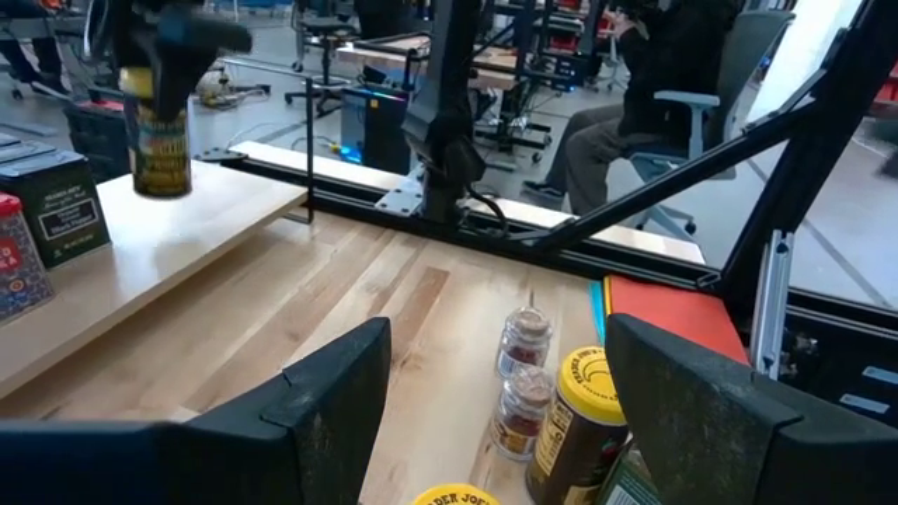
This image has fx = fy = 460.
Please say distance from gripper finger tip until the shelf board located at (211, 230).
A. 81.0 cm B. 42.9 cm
B
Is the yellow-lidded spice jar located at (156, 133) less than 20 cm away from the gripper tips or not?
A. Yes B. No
B
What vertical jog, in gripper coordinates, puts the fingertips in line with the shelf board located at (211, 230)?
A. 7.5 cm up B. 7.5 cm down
B
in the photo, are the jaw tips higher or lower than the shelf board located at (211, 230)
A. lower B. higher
A
